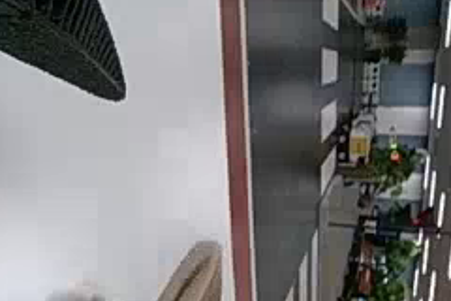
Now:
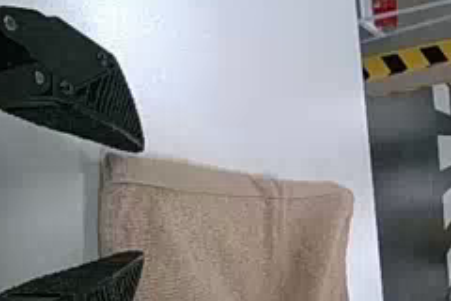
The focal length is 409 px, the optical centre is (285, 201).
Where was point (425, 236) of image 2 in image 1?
[301, 146]
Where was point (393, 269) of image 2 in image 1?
[269, 175]
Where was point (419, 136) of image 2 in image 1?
[303, 46]
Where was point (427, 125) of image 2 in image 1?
[312, 35]
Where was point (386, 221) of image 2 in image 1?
[267, 128]
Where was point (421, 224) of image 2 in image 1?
[300, 136]
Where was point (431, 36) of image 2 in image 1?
out of view
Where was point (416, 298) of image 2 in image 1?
[288, 203]
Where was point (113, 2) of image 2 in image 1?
out of view
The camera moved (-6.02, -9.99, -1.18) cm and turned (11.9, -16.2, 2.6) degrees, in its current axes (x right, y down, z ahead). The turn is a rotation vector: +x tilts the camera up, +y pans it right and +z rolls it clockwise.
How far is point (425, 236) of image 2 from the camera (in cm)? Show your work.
Same point in image 1: (301, 146)
Lens distortion: small
With the camera's turn undone = (301, 146) rotated by (-11.9, 16.2, -2.6) degrees = (421, 228)
Shift in y = 228 - 236 = -8 px, too small to triangulate
Depth by eye ≈ 496.4 cm
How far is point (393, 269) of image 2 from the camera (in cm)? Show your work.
Same point in image 1: (269, 175)
Lens distortion: small
With the camera's turn undone = (269, 175) rotated by (-11.9, 16.2, -2.6) degrees = (388, 260)
Shift in y = 260 - 269 = -9 px, too small to triangulate
Depth by eye ≈ 368.2 cm
